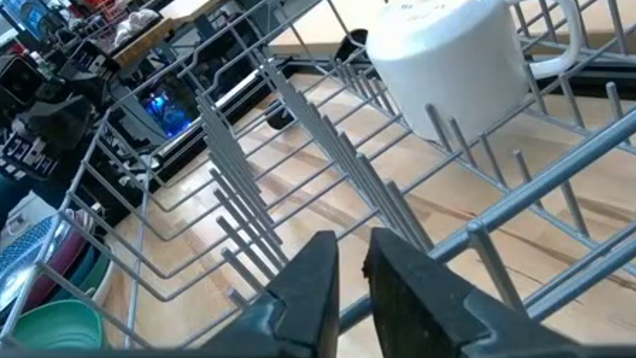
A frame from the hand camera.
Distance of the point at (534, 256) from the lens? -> 27 centimeters
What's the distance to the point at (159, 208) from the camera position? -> 58 centimeters
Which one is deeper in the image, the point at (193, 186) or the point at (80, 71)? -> the point at (193, 186)
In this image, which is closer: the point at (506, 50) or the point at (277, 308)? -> the point at (277, 308)
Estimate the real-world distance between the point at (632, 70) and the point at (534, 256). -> 18 centimeters
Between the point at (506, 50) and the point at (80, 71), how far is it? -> 47 centimeters
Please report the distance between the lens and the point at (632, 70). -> 34 centimeters
